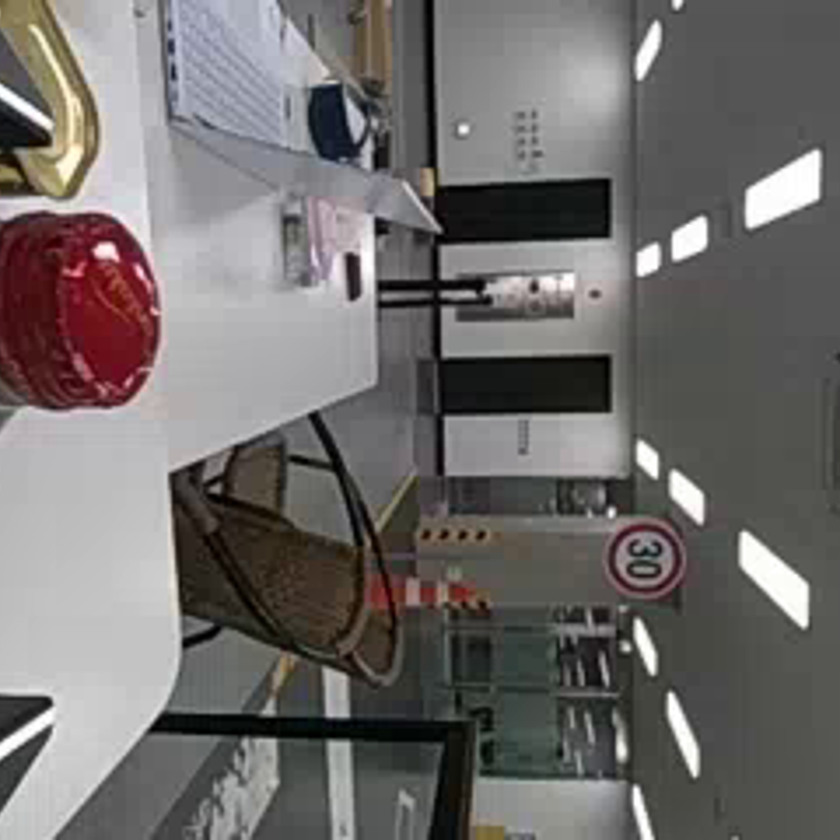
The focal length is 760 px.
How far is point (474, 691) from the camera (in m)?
9.54
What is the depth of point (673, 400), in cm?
733.8
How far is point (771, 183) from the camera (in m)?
4.70
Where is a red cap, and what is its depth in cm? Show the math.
Location: (68, 292)
Edges: (70, 215), (70, 407)
Span in pixels = 407 - 215 = 192 px
Physical span ~ 3.6 cm
Distance = focal length * physical span / span in pixels = 760 * 3.6 / 192 = 14.2 cm
